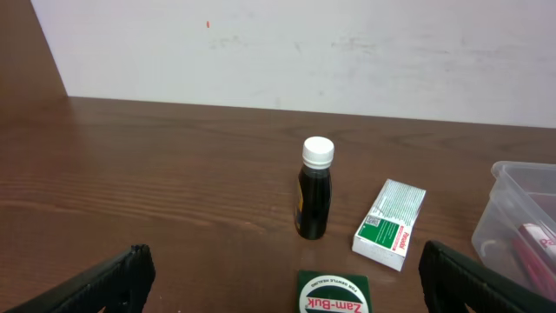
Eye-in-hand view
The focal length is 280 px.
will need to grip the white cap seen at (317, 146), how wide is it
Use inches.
Roughly 1in.
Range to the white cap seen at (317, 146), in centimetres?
27cm, roughly.
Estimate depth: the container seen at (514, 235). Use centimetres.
Roughly 25cm.
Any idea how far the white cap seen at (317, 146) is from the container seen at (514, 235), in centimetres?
Approximately 19cm.
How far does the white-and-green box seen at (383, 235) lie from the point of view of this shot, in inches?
Somewhere near 11in.
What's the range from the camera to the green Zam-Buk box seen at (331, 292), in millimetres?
Around 236mm.
